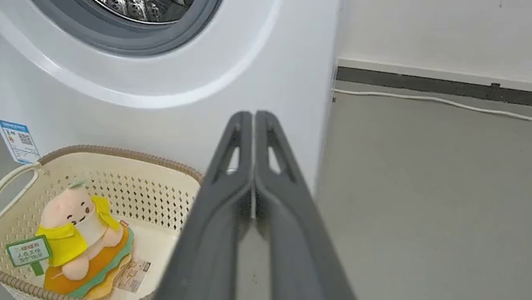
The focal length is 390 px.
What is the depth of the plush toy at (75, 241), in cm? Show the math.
Actual size ≈ 13.4 cm
Opposite edges: (40, 222), (120, 266)
Apparent size = √((120 − 40)² + (266 − 222)²) = 91 px
Depth = focal length × actual size ÷ apparent size = 390 × 13.4 ÷ 91 = 57.4 cm
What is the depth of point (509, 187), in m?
0.757
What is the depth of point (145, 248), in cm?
65.2
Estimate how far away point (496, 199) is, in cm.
73.5
